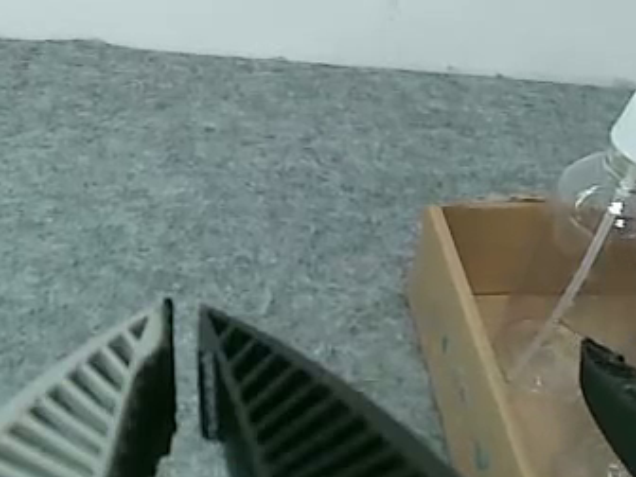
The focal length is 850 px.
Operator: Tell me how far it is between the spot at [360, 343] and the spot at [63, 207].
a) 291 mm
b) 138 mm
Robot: b
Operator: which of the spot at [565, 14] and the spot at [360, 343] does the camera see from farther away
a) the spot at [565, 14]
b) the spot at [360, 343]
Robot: a
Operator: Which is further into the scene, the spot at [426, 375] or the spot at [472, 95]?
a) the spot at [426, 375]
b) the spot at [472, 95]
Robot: b
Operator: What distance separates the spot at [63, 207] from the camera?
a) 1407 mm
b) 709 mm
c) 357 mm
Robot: c
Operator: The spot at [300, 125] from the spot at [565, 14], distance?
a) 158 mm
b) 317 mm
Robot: a
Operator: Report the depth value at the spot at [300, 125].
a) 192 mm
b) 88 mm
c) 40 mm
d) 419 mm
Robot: d
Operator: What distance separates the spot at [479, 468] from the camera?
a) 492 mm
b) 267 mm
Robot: b
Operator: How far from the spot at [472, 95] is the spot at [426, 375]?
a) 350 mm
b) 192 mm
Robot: b
